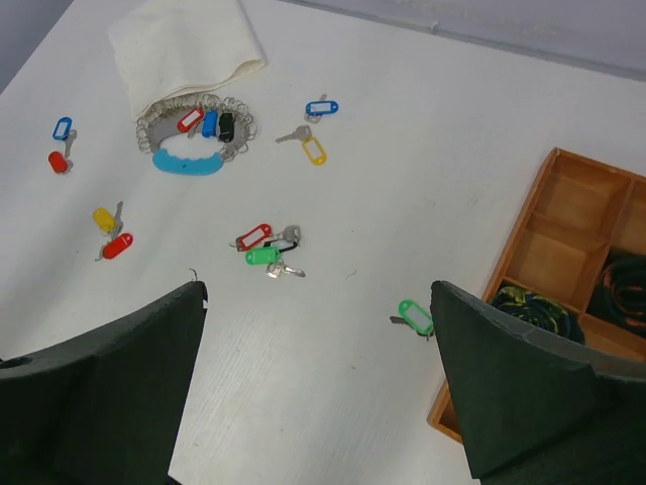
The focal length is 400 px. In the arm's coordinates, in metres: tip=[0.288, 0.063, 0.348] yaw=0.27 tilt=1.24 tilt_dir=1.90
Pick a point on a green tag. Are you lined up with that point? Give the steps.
Green tag: at (263, 255)
Where the gripper would land if lowered straight down: (369, 355)
Gap right in the picture ≈ -0.132 m
Gap up in the picture ≈ 0.130 m
Picture right, in the arm's axes = (cos(yaw), sin(yaw)) = (cos(0.27), sin(0.27)) = (0.964, 0.267)
Picture up, in the arm's axes = (-sin(yaw), cos(yaw)) = (-0.267, 0.964)
Move = gap right × picture right + gap up × picture up = -0.132 × (0.964, 0.267) + 0.130 × (-0.267, 0.964) = (-0.162, 0.090) m
Target = tip + move = (0.288, 0.063) + (-0.162, 0.090) = (0.126, 0.153) m
Length of the move = √((-0.162)² + 0.090²) = 0.185 m
Lined up (within 0.02 m)? 0.185 ≥ 0.02, so no
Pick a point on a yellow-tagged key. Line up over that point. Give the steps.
Yellow-tagged key: at (315, 152)
Where the gripper would land if lowered straight down: (369, 355)
Gap right in the picture ≈ -0.063 m
Gap up in the picture ≈ 0.281 m
Picture right, in the arm's axes = (cos(yaw), sin(yaw)) = (cos(0.27), sin(0.27)) = (0.964, 0.267)
Picture up, in the arm's axes = (-sin(yaw), cos(yaw)) = (-0.267, 0.964)
Move = gap right × picture right + gap up × picture up = -0.063 × (0.964, 0.267) + 0.281 × (-0.267, 0.964) = (-0.136, 0.254) m
Target = tip + move = (0.288, 0.063) + (-0.136, 0.254) = (0.152, 0.317) m
Length of the move = √((-0.136)² + 0.254²) = 0.288 m
Lined up before moving (within 0.02 m)? 0.288 ≥ 0.02, so no
